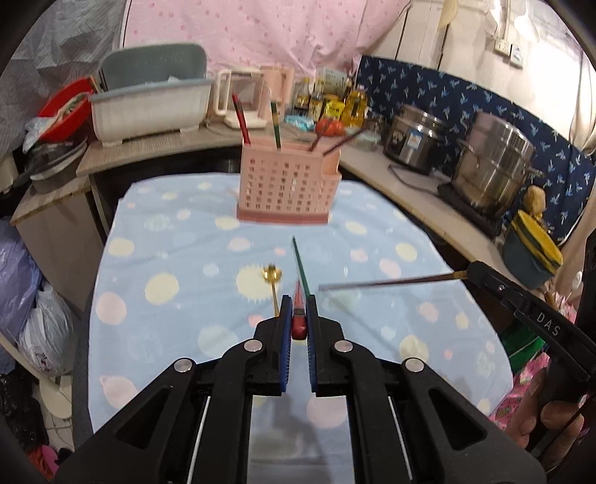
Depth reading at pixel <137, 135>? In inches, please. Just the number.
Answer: 20.3
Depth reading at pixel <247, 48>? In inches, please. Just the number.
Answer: 28.0
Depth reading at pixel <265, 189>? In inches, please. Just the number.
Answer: 15.6
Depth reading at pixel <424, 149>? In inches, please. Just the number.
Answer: 30.5
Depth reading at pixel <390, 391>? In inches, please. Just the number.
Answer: 2.2
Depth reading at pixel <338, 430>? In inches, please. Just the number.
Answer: 7.1
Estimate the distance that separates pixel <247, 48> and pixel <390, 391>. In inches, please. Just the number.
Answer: 44.6
